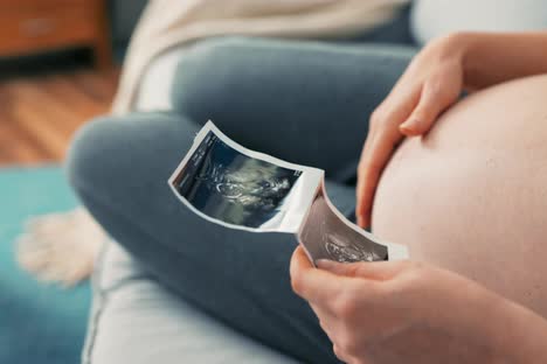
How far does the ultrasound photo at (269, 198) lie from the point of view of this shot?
Roughly 75.9 centimeters from the viewpoint.
